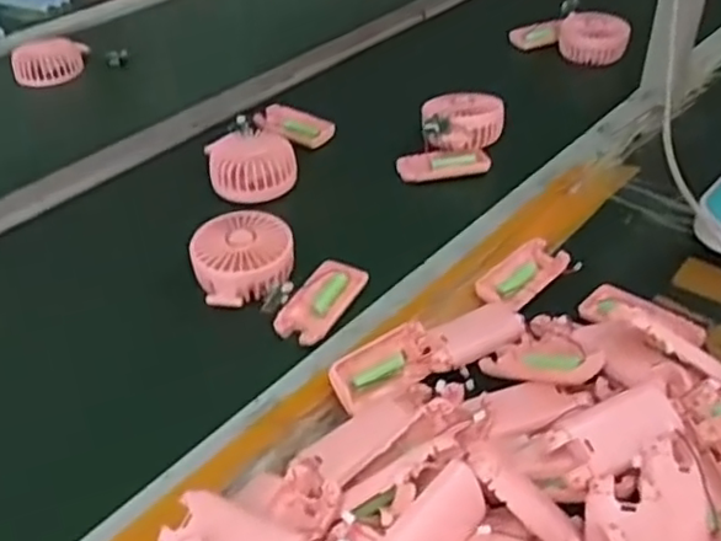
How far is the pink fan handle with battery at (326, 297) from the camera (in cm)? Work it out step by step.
Endpoints: (345, 264), (285, 338)
Real size ~ 8.3 cm
Size in the image = sqrt((345 - 285)**2 + (338 - 264)**2) = 95 px
Focal length ~ 760 px
Depth = focal length * real size / size in the image = 760 * 8.3 / 95 = 66.4 cm
